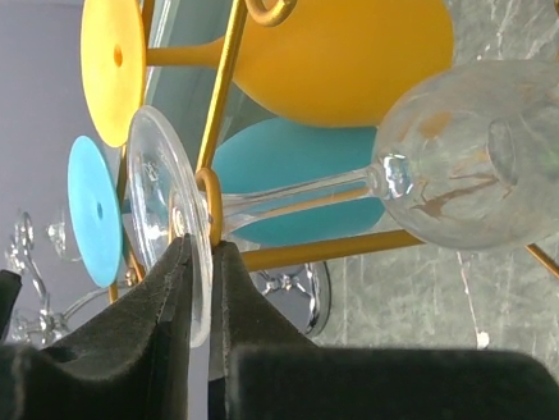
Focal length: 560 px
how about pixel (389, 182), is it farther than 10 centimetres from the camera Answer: Yes
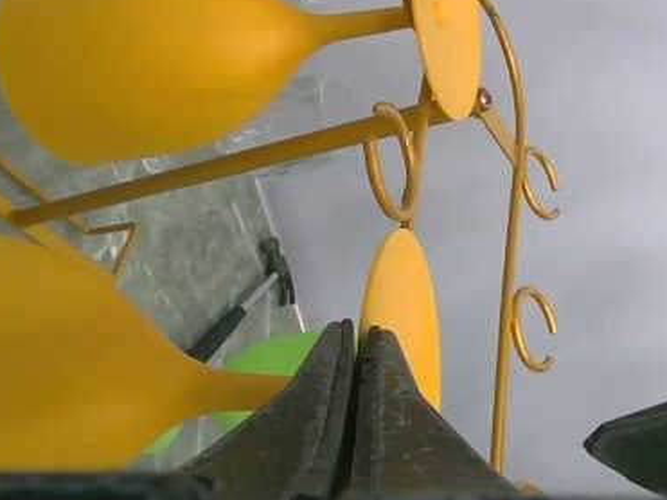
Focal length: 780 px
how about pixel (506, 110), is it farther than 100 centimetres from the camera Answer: No
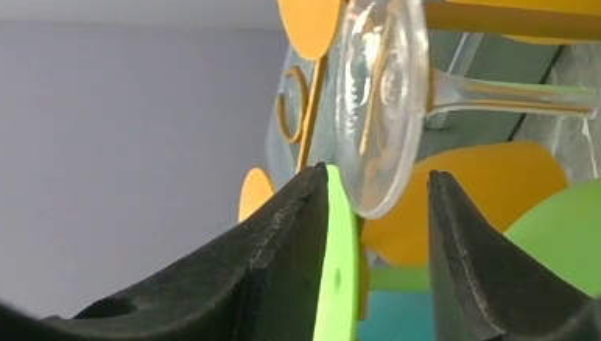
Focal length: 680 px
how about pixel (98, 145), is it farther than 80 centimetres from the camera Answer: Yes
